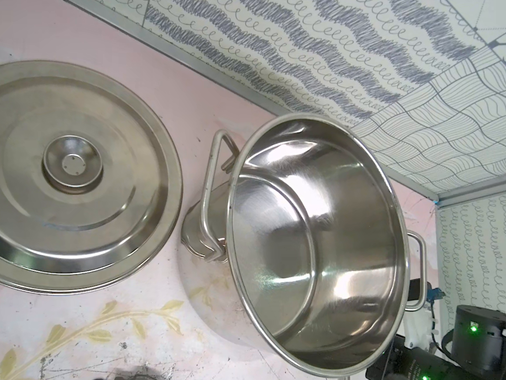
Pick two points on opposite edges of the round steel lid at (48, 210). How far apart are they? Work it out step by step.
True size: about 26.2 cm
Edge pixels: (48, 61), (48, 293)
Size in pixels = 293 - 61 = 232 px
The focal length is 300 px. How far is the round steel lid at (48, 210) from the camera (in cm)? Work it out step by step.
Distance from the camera = focal length * true size / size in pixels = 300 * 26.2 / 232 = 33.9 cm
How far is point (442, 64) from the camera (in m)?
0.446
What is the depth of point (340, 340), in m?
0.367
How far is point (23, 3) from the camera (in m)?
0.366
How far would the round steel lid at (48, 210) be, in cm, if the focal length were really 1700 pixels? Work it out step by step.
Distance from the camera = focal length * true size / size in pixels = 1700 * 26.2 / 232 = 192.0 cm
